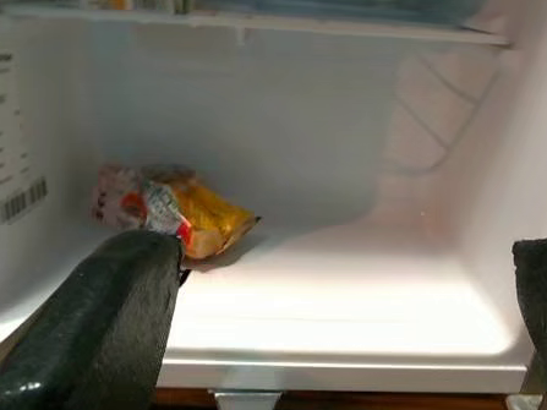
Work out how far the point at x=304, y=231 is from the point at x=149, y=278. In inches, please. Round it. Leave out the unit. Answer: 14
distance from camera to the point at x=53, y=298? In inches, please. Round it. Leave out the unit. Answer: 3
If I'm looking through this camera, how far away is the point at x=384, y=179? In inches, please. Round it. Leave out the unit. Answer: 18
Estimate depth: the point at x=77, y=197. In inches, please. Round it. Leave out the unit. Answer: 17
